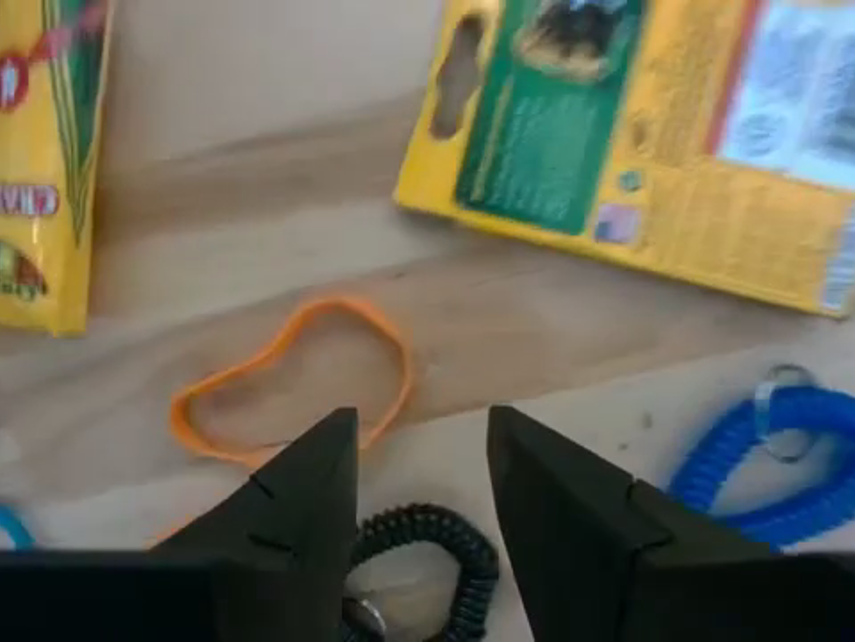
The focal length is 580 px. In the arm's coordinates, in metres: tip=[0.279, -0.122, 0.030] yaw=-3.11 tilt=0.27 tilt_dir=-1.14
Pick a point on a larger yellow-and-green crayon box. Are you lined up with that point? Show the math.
Larger yellow-and-green crayon box: at (656, 132)
Spot straight below the gripper: (432, 381)
Error right in the image ~ 0.051 m
Error up in the image ~ 0.061 m
Image right, in the arm's axes = (cos(yaw), sin(yaw)) = (cos(-3.11), sin(-3.11)) = (-1.000, -0.032)
Image up, in the arm's axes = (-sin(yaw), cos(yaw)) = (0.032, -1.000)
Move = error right * image right + error up * image up = 0.051 * (-1.000, -0.032) + 0.061 * (0.032, -1.000) = (-0.049, -0.063) m
Goal = tip + move = (0.279, -0.122) + (-0.049, -0.063) = (0.230, -0.185) m
Length of the move = sqrt((-0.049)**2 + (-0.063)**2) = 0.080 m
Lined up (within 0.02 m)? 0.080 >= 0.02, so no
